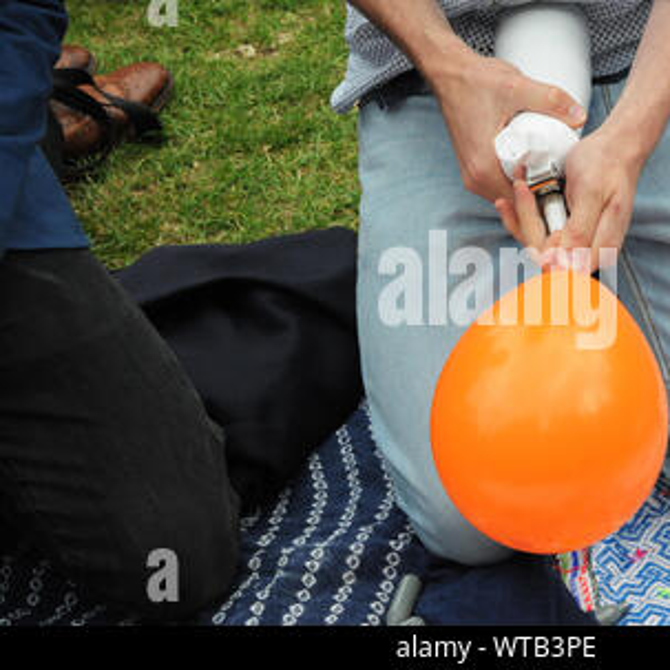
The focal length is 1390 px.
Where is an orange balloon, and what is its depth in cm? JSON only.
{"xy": [551, 416], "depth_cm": 99.8}
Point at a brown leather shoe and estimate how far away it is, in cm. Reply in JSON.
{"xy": [116, 109], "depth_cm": 186.4}
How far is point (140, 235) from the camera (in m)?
1.767
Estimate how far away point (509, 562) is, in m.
1.289
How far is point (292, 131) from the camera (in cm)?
190.4
